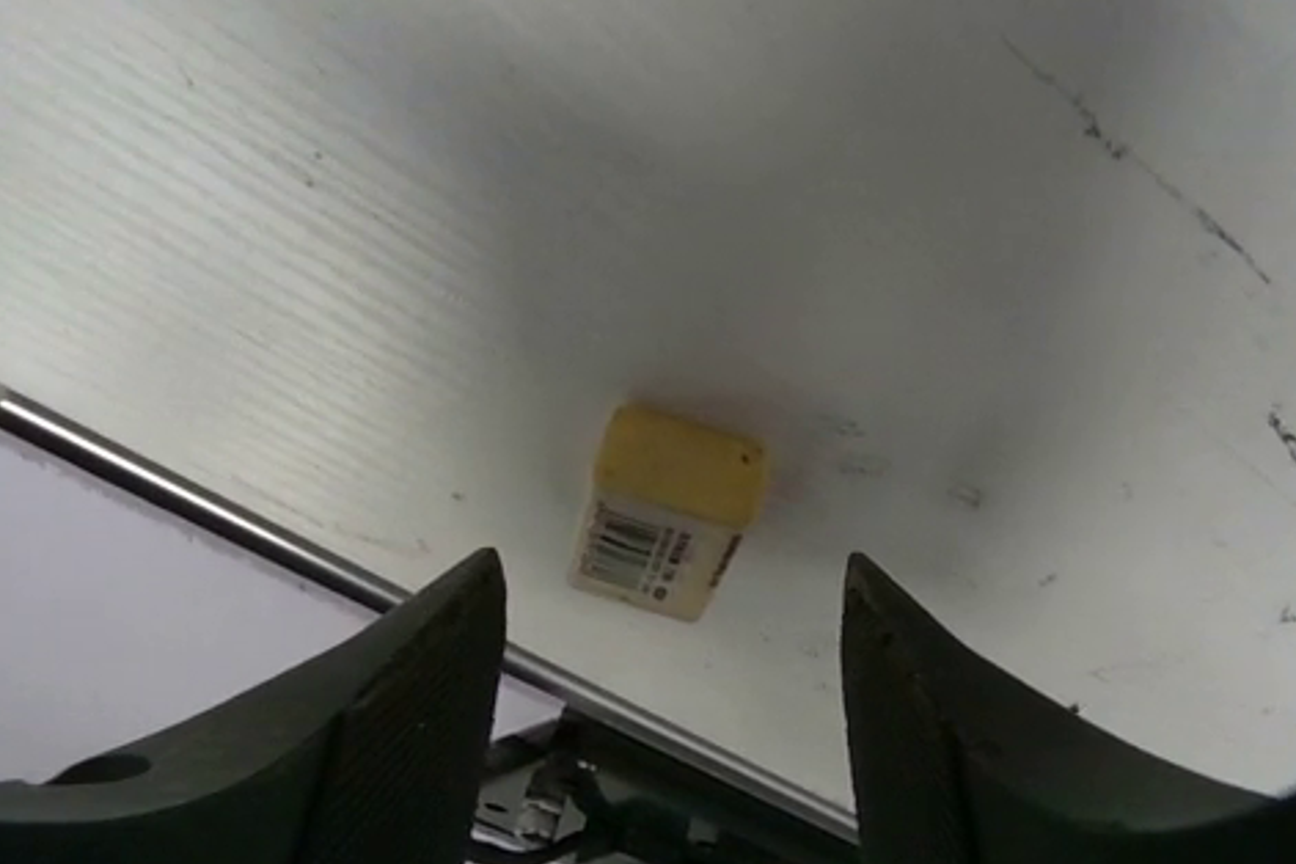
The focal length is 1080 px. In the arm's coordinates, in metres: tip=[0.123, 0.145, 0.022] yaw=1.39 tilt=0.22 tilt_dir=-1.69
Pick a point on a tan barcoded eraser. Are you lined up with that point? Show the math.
Tan barcoded eraser: pixel (670, 504)
Going straight down, the gripper lands at: (674, 562)
Error right in the image ≈ 0.000 m
Error up in the image ≈ 0.012 m
Image right, in the arm's axes = (cos(yaw), sin(yaw)) = (cos(1.39), sin(1.39)) = (0.180, 0.984)
Image up, in the arm's axes = (-sin(yaw), cos(yaw)) = (-0.984, 0.180)
Move = error right * image right + error up * image up = 0.000 * (0.180, 0.984) + 0.012 * (-0.984, 0.180) = (-0.012, 0.002) m
Goal = tip + move = (0.123, 0.145) + (-0.012, 0.002) = (0.111, 0.147) m
Distance to move = sqrt((-0.012)^2 + 0.002^2) = 0.012 m
Lined up (within 0.02 m)? 0.012 < 0.02, so yes
